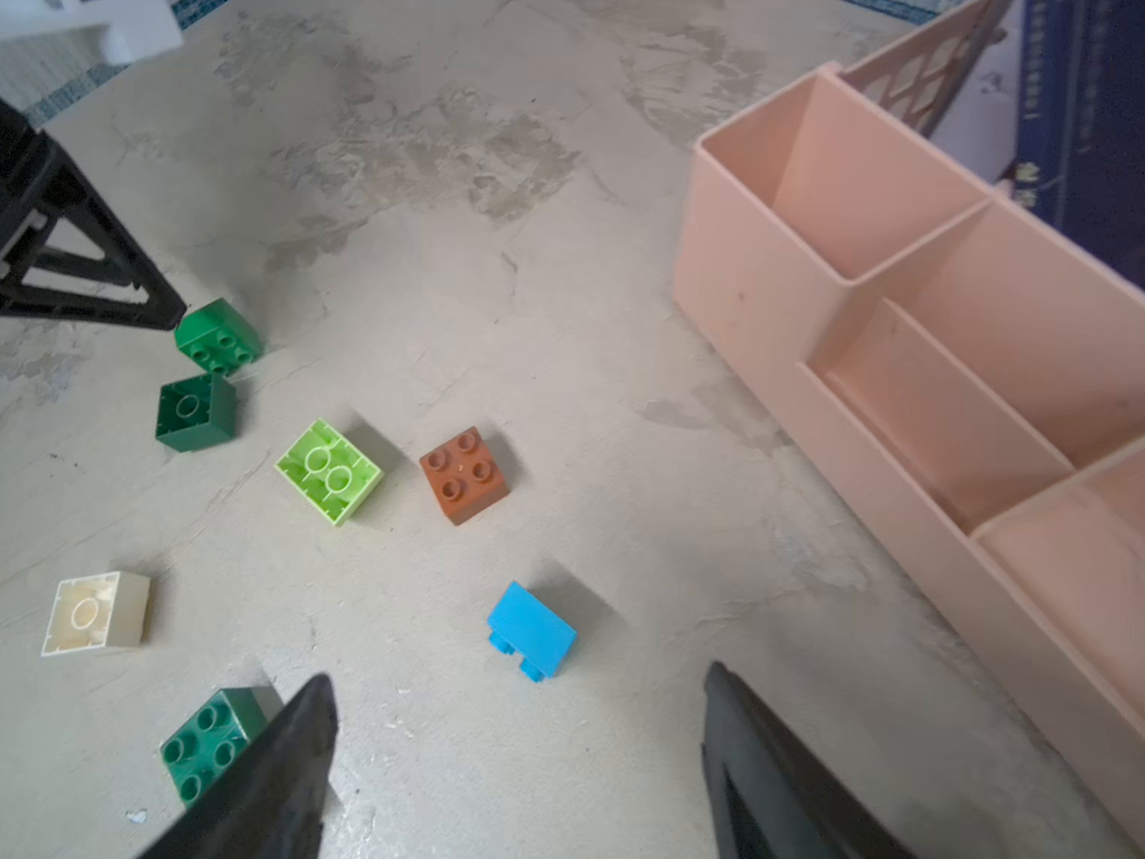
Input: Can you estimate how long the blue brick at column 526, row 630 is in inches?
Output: ~1.2 inches
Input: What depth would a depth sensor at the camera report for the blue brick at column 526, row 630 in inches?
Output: ~7.7 inches
